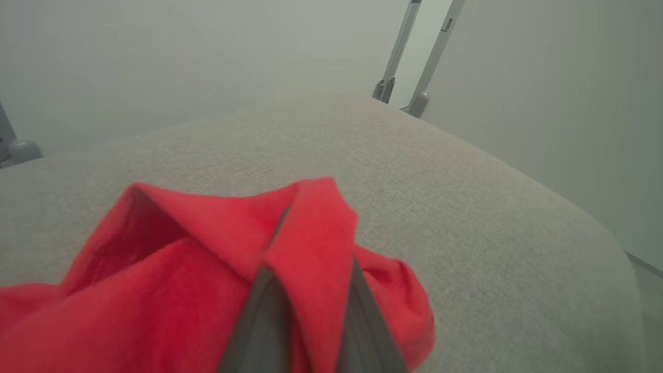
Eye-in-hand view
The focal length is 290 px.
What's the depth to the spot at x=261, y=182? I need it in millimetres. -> approx. 254 mm
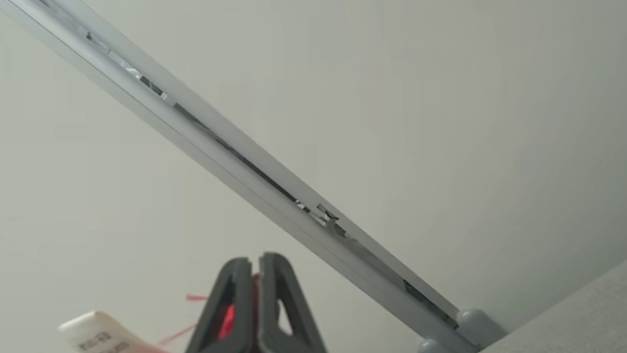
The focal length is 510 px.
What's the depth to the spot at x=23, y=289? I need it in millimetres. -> approx. 817 mm
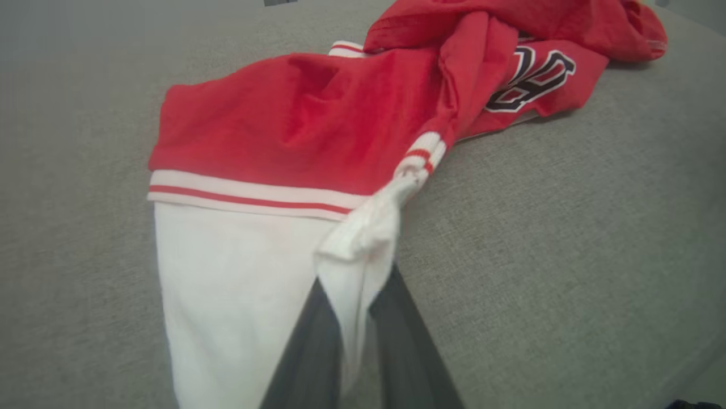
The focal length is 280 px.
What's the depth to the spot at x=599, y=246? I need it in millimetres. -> approx. 151 mm
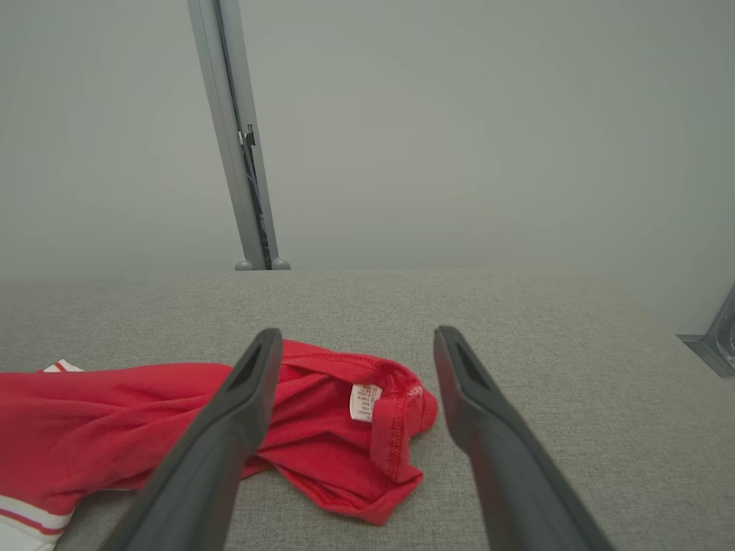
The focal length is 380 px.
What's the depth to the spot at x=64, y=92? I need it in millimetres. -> approx. 644 mm
